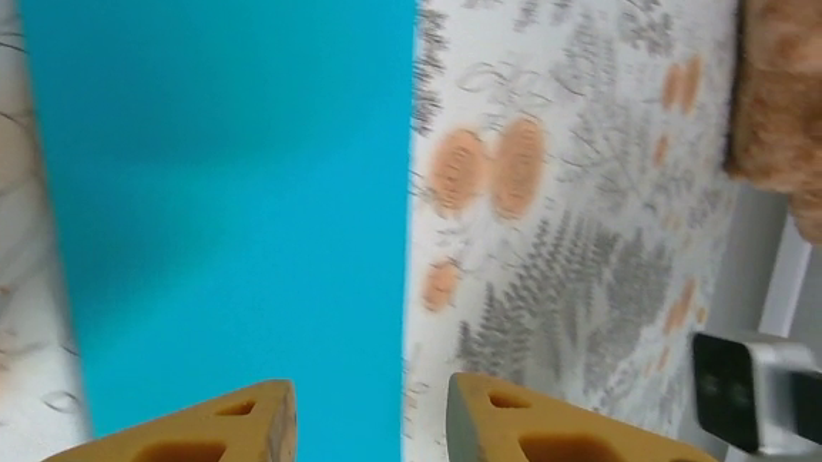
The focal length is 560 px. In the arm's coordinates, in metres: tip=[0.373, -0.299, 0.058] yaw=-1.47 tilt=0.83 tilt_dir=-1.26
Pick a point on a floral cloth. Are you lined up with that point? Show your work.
Floral cloth: at (573, 197)
Where the gripper would land, going straight down: (217, 313)
Error right in the image ≈ 0.186 m
Error up in the image ≈ -0.017 m, ignoring height (the point only appears above the landing spot because of the viewpoint)
Image right, in the arm's axes = (cos(yaw), sin(yaw)) = (cos(-1.47), sin(-1.47)) = (0.101, -0.995)
Image up, in the arm's axes = (-sin(yaw), cos(yaw)) = (0.995, 0.101)
Move = error right * image right + error up * image up = 0.186 * (0.101, -0.995) + (-0.017) * (0.995, 0.101) = (0.002, -0.187) m
Goal = tip + move = (0.373, -0.299) + (0.002, -0.187) = (0.375, -0.486) m
Length of the move = sqrt(0.002^2 + (-0.187)^2) = 0.187 m
Lined up (within 0.02 m)? 0.187 >= 0.02, so no
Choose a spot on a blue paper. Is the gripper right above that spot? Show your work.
Blue paper: at (221, 86)
Where the gripper would land, going straight down: (217, 313)
Error right in the image ≈ 0.004 m
Error up in the image ≈ 0.050 m
Image right, in the arm's axes = (cos(yaw), sin(yaw)) = (cos(-1.47), sin(-1.47)) = (0.101, -0.995)
Image up, in the arm's axes = (-sin(yaw), cos(yaw)) = (0.995, 0.101)
Move = error right * image right + error up * image up = 0.004 * (0.101, -0.995) + 0.050 * (0.995, 0.101) = (0.050, 0.001) m
Goal = tip + move = (0.373, -0.299) + (0.050, 0.001) = (0.423, -0.298) m
Length of the move = sqrt(0.050^2 + 0.001^2) = 0.050 m
Lined up (within 0.02 m)? 0.050 >= 0.02, so no
